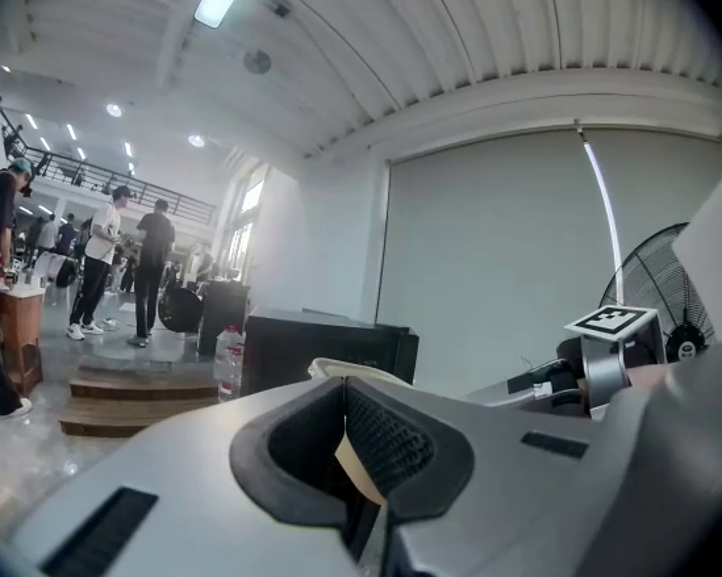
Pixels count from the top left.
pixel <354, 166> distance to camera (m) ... 2.21
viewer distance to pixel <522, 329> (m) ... 1.25
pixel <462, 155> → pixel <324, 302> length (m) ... 2.12
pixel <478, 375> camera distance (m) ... 1.36
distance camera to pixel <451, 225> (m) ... 1.68
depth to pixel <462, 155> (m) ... 1.70
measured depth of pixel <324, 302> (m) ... 2.10
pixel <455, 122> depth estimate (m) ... 1.55
